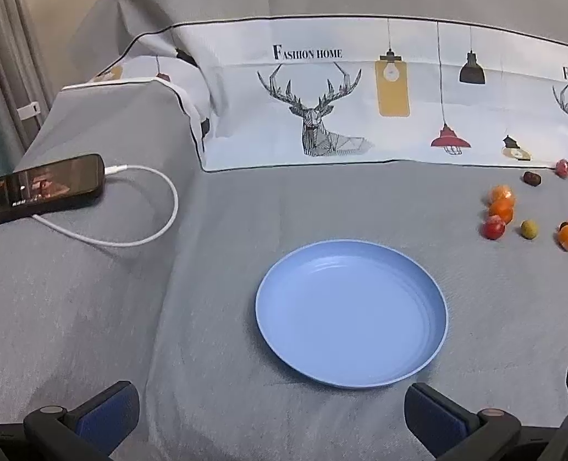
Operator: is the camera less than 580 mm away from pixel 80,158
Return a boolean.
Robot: True
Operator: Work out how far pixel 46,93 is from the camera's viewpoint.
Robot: 93 cm.
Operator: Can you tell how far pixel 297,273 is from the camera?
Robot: 46 cm.
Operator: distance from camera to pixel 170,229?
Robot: 48 cm.
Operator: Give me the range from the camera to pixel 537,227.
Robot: 51 cm.
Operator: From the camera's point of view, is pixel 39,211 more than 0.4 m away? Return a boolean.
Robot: False
